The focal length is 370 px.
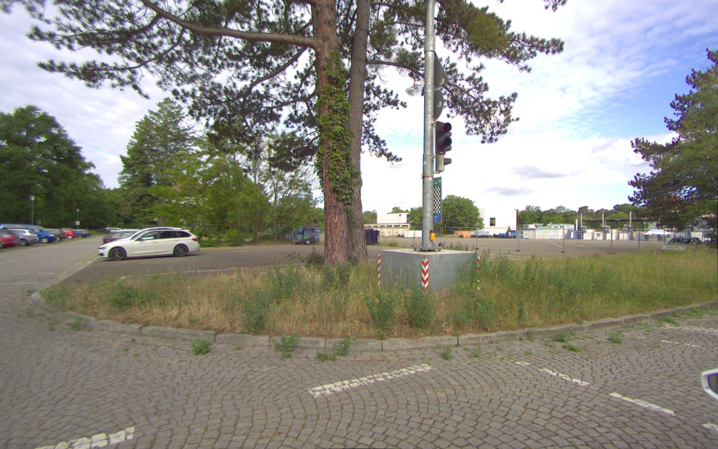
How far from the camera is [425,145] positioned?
283 inches

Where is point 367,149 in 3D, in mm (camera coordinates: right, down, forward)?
(245, -3346, 16521)

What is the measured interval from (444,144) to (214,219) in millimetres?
27150

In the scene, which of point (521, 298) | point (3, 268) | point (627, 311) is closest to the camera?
point (521, 298)

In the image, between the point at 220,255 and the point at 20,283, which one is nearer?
the point at 20,283

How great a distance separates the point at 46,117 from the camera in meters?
78.5

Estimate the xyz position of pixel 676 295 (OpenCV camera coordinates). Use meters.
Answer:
(7.14, 1.49, 8.35)

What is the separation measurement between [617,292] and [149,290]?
30.3 ft

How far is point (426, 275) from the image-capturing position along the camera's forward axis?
651 cm

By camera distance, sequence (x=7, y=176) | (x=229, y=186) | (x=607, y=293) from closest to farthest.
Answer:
(x=607, y=293)
(x=229, y=186)
(x=7, y=176)

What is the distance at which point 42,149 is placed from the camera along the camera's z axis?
76.3m

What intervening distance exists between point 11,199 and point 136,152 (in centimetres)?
2215

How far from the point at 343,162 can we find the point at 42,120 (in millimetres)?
99040

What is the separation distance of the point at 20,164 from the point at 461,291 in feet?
343

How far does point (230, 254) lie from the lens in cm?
1882

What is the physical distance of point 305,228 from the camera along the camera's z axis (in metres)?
35.7

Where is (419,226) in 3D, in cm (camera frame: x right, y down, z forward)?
(114, -1, 723)

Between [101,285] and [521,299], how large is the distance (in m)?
8.12

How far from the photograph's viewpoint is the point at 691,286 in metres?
9.48

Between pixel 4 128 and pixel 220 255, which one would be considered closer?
pixel 220 255

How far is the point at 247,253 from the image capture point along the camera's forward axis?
19.2 meters

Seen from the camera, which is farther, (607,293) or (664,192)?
(664,192)

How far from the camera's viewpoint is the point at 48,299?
710cm
